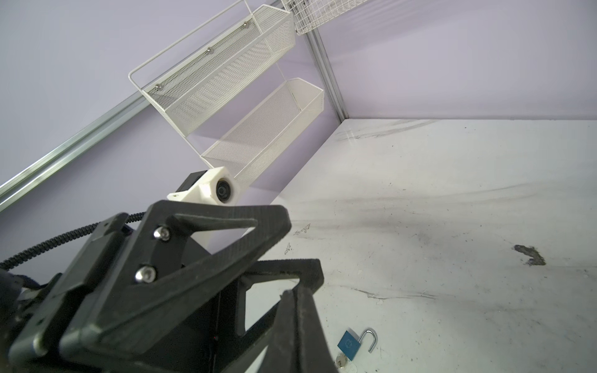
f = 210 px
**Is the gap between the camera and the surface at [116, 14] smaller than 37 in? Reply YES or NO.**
YES

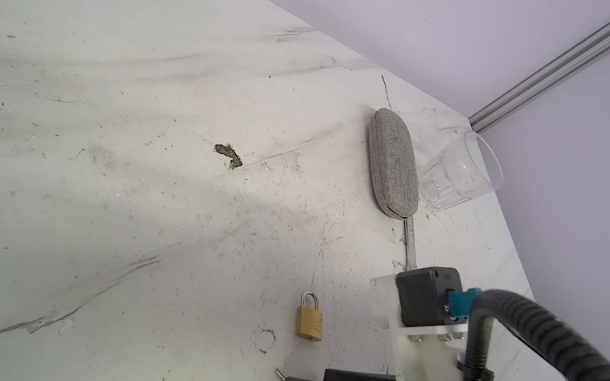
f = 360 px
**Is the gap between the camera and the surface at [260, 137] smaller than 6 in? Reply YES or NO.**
NO

